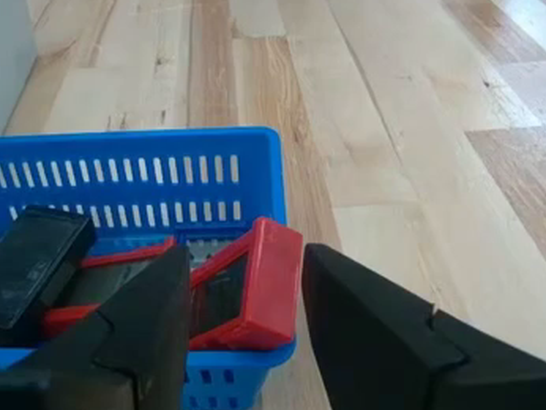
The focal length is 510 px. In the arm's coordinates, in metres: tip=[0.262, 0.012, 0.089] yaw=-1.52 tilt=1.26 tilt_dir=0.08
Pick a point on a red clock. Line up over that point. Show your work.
Red clock: at (253, 284)
Where the gripper would land: (261, 382)
Error right in the picture ≈ 0.001 m
Error up in the picture ≈ 0.020 m
Picture right, in the arm's axes = (cos(yaw), sin(yaw)) = (cos(-1.52), sin(-1.52)) = (0.051, -0.999)
Picture up, in the arm's axes = (-sin(yaw), cos(yaw)) = (0.999, 0.051)
Move = error right · picture right + error up · picture up = 0.001 · (0.051, -0.999) + 0.020 · (0.999, 0.051) = (0.020, 0.000) m
Target = tip + move = (0.262, 0.012) + (0.020, 0.000) = (0.282, 0.012) m
Length of the move = √(0.020² + 0.000²) = 0.02000 m
Lined up before the move (within 0.02 m)? 0.02000 ≥ 0.02, so no
